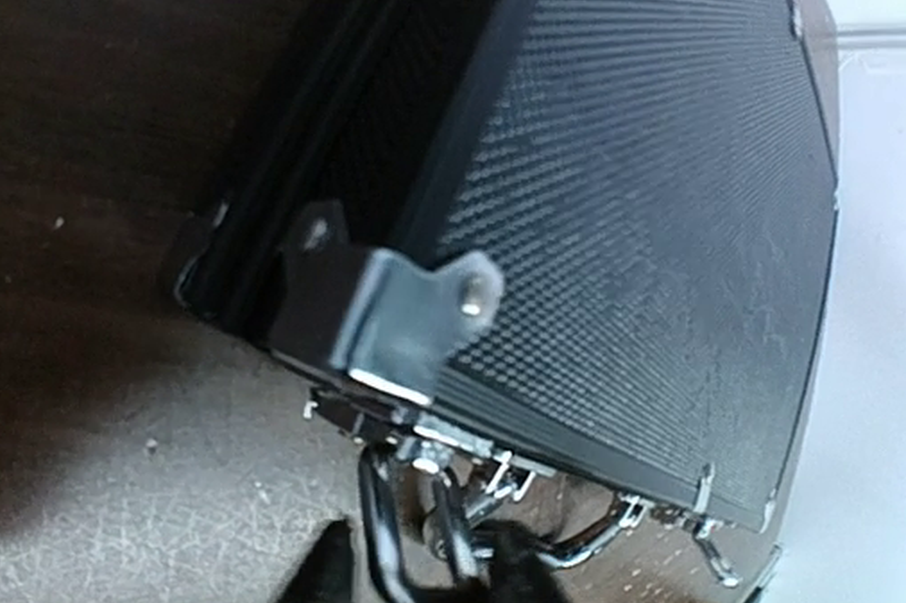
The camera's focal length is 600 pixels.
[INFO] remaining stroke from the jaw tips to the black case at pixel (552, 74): 0.028 metres.
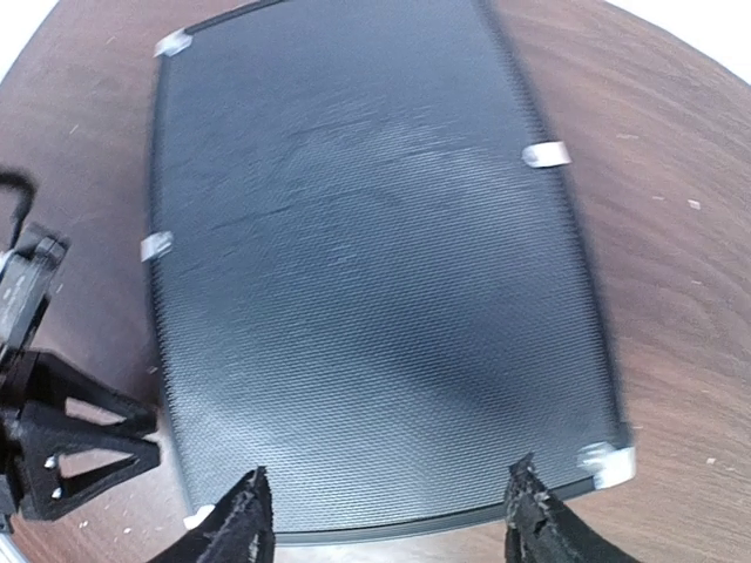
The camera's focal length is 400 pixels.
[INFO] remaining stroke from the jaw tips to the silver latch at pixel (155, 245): 0.103 metres.
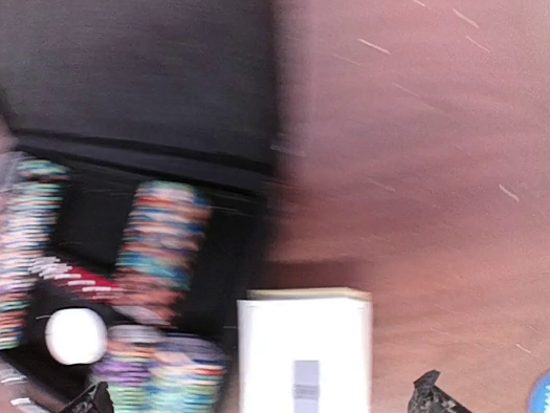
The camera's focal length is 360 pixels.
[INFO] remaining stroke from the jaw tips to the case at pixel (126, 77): 0.161 metres.
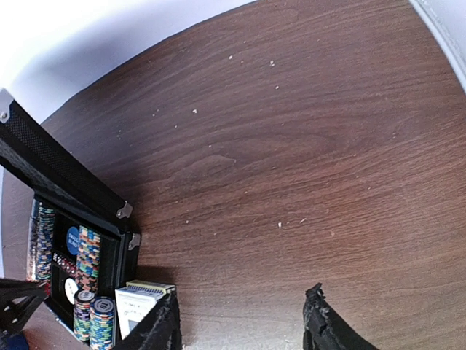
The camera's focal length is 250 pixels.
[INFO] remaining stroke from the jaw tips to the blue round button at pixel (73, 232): 0.210 metres.
